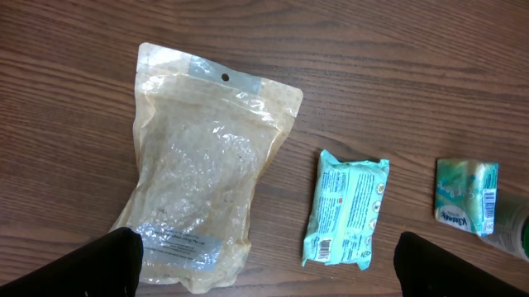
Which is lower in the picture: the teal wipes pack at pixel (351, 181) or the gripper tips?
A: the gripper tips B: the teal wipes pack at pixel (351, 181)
A: the gripper tips
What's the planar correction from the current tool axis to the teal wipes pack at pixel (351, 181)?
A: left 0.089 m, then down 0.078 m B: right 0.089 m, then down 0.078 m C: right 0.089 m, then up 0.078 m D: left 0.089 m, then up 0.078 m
B: right 0.089 m, then down 0.078 m
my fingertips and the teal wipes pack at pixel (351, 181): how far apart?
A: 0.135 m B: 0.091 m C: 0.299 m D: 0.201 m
D: 0.201 m
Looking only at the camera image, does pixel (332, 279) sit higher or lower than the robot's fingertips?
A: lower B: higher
A: lower
